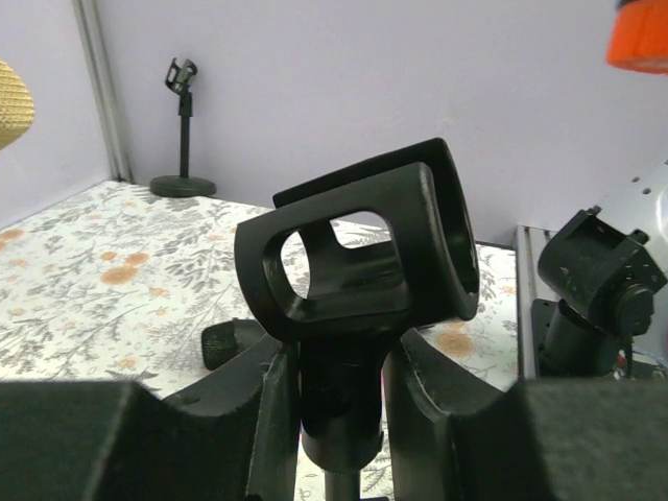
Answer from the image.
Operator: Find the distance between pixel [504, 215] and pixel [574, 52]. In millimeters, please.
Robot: Around 246 millimeters.
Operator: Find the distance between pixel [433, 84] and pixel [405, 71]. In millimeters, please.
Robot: Around 45 millimeters.
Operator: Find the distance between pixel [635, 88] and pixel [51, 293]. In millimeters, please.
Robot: Around 764 millimeters.
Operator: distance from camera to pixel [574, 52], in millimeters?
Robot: Around 575 millimeters.
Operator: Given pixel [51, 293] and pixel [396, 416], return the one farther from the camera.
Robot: Pixel [51, 293].
